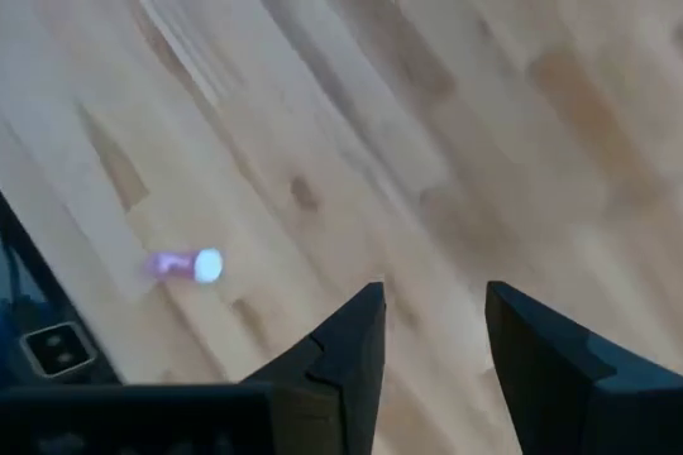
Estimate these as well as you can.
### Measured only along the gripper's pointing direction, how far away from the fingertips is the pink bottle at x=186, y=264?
9.0 inches.

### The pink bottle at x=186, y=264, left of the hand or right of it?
Left.

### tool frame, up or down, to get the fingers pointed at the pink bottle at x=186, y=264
Down.

